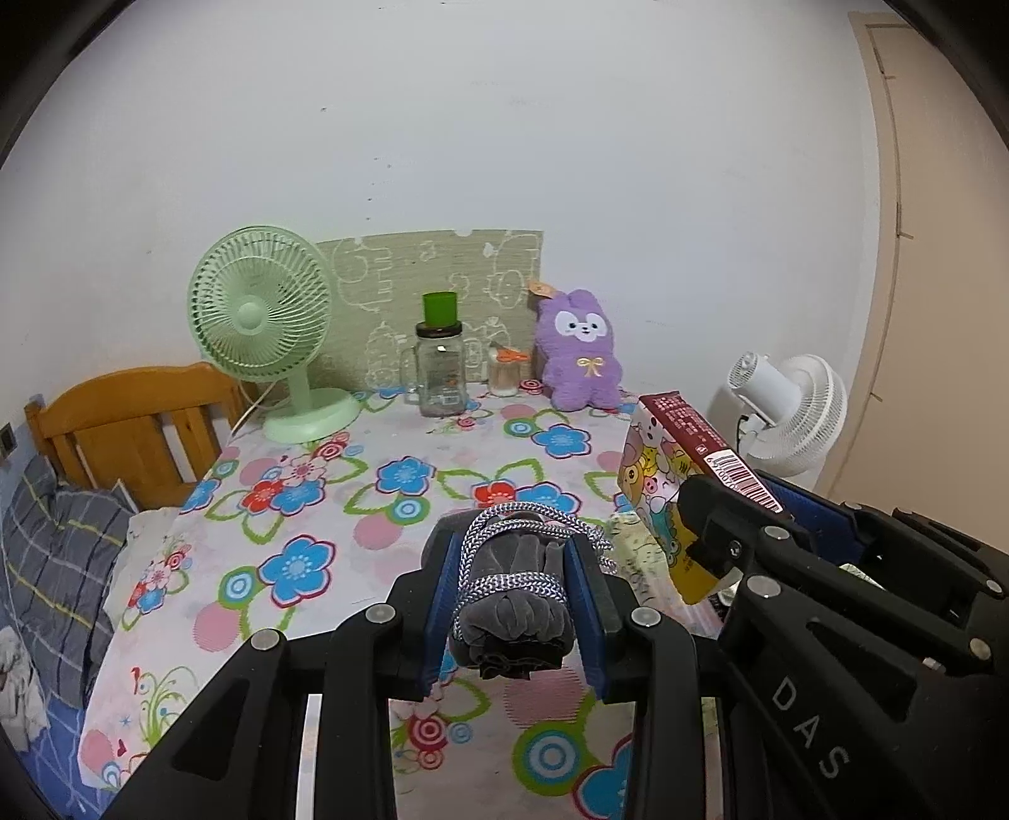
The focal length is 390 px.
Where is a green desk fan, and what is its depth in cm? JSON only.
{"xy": [260, 294], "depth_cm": 37.2}
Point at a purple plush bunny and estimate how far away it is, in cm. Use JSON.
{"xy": [583, 371], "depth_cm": 59.3}
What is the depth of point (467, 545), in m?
0.116
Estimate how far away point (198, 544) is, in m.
0.325
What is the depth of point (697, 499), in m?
0.111
